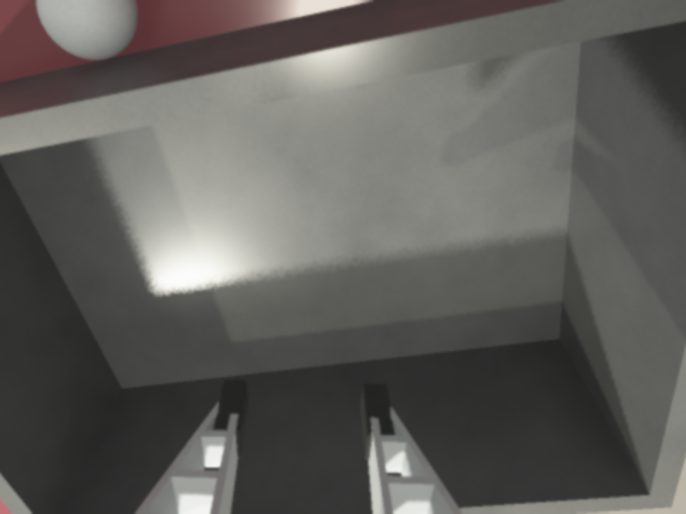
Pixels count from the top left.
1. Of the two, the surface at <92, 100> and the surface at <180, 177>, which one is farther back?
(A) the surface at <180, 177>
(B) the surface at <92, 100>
A
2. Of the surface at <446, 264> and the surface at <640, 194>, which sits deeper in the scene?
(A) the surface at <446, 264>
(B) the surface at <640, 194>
A
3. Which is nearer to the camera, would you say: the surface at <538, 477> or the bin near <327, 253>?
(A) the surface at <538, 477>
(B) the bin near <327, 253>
A
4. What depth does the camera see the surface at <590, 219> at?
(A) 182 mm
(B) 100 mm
A
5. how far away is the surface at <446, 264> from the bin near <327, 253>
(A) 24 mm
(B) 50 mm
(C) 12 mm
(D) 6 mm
B
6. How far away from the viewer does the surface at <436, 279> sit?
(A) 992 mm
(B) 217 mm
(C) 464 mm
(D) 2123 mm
B
